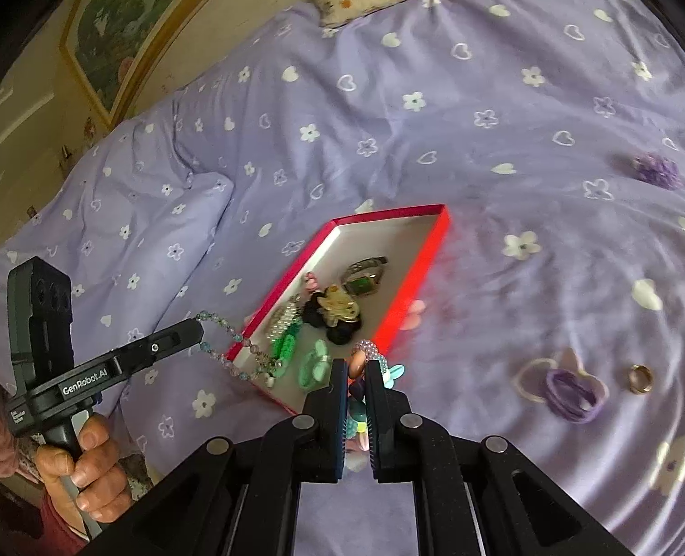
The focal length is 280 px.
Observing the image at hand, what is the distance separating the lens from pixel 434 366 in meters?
0.211

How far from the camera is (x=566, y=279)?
192mm

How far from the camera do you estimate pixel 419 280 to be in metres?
0.280

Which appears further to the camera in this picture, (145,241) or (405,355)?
(145,241)

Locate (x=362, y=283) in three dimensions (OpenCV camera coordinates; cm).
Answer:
(2.3, 0.7, 31.7)

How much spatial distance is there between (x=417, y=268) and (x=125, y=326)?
0.666 meters

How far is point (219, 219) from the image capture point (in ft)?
2.513

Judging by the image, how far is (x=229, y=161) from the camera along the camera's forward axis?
733mm

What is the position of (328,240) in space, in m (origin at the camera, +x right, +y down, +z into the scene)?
(-0.023, -0.063, 0.462)

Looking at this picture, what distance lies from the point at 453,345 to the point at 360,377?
132mm

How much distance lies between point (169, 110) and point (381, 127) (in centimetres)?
79.9

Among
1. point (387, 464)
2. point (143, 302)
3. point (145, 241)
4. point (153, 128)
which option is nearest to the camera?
point (387, 464)

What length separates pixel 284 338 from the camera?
1.085ft

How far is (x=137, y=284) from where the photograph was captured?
0.568m

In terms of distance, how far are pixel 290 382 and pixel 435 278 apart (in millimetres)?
192

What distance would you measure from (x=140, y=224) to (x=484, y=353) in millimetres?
942

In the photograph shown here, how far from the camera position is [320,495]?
0.489ft

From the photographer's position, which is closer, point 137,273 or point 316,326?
point 316,326

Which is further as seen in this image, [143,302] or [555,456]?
[143,302]

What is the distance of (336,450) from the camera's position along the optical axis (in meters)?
0.067

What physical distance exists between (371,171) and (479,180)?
0.743 feet

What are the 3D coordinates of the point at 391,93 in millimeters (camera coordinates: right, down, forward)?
(91, -365, 456)

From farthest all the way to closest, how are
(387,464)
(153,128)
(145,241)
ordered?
(153,128) > (145,241) > (387,464)
